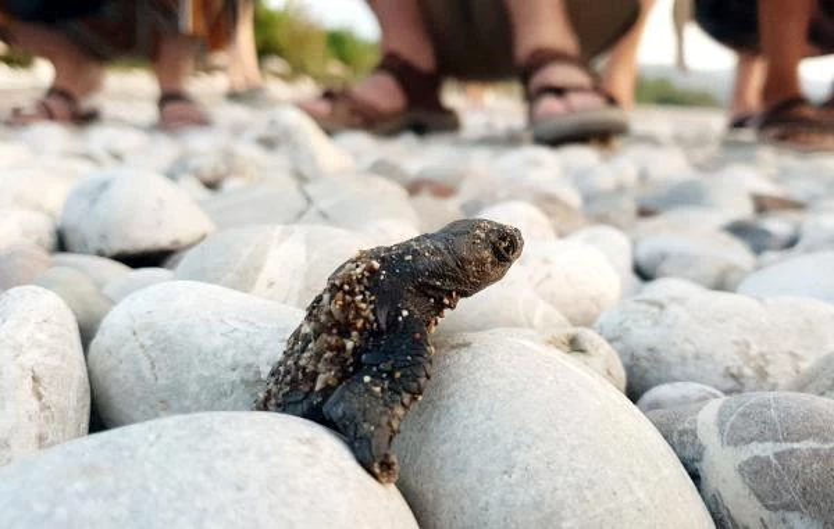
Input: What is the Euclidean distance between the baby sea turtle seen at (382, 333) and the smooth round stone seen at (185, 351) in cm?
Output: 4.2
